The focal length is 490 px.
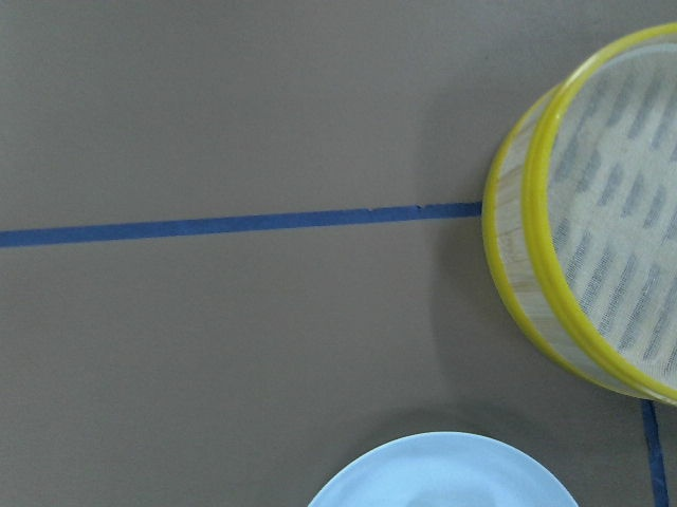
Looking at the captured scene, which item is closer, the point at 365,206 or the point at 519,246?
the point at 519,246

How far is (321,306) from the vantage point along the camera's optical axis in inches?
12.16

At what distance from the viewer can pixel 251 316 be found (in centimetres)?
30.4

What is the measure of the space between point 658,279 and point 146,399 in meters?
0.320

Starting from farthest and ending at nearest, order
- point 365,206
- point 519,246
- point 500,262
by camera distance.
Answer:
point 365,206 → point 500,262 → point 519,246

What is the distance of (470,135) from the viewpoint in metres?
0.330

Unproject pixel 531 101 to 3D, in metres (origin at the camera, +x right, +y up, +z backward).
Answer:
(0.132, 0.106, -0.337)

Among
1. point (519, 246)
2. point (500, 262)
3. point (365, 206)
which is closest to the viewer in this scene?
point (519, 246)

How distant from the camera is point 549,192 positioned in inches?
11.77

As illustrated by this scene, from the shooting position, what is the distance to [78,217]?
0.301 metres

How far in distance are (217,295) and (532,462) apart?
0.704 feet

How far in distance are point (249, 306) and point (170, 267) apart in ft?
0.176

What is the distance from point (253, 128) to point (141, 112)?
0.233 ft

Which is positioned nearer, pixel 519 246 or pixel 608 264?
pixel 519 246

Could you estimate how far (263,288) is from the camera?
30.7cm

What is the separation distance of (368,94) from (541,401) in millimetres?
230

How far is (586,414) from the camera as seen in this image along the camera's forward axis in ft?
1.042

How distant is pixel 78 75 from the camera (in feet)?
1.018

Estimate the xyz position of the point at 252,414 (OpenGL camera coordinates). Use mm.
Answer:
(-52, -97, -298)

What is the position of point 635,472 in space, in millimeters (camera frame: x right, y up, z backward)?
(192, -141, -315)

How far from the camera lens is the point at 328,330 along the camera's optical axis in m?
0.308

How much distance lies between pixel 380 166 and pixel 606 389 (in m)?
0.208
